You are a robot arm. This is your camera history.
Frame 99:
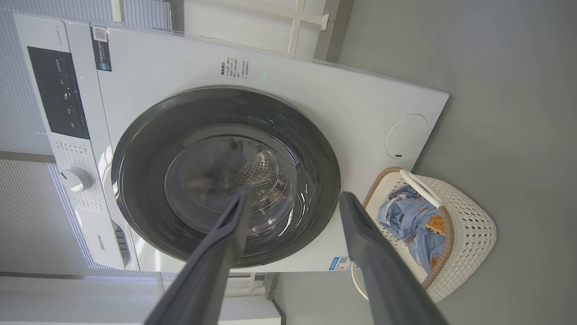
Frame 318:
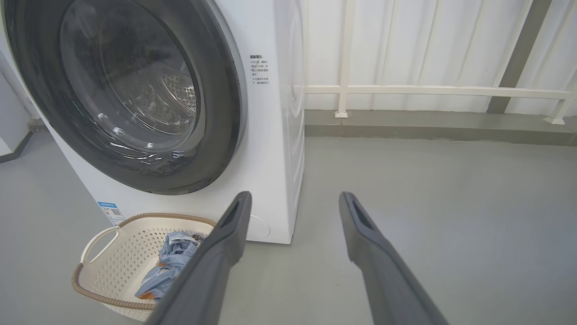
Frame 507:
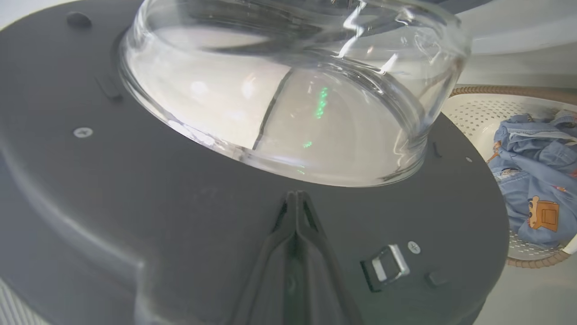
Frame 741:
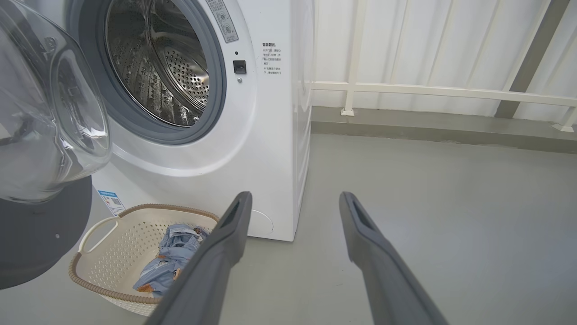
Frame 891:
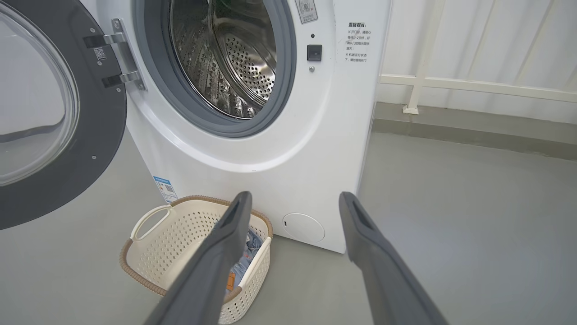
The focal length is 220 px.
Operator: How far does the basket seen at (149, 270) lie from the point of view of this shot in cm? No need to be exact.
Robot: Close to 47 centimeters.
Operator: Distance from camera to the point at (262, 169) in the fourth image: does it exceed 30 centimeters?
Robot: Yes.
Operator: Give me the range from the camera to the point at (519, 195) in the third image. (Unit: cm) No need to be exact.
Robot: Somewhere near 33 centimeters.
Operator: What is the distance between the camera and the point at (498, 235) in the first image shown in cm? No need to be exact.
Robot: About 35 centimeters.
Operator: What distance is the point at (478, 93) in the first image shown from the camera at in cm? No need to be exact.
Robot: Its depth is about 40 centimeters.
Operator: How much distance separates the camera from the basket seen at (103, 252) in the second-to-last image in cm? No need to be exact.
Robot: About 47 centimeters from the camera.
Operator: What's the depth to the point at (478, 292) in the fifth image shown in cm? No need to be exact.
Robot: It's about 43 centimeters away.
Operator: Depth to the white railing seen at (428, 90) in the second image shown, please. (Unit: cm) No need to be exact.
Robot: It's about 100 centimeters away.
